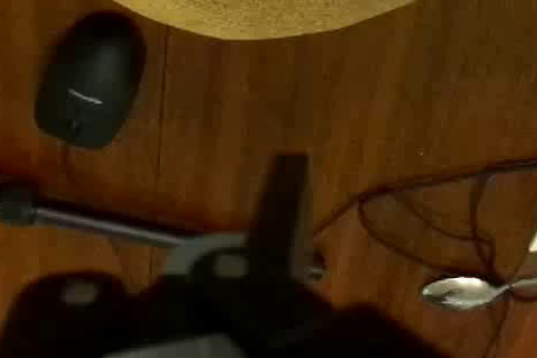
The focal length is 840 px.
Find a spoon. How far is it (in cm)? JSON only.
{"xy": [456, 293], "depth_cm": 71.2}
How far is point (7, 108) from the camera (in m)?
0.599
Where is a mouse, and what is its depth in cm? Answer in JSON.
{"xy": [96, 66], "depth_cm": 55.9}
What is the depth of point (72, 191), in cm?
63.8
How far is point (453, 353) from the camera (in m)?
0.757
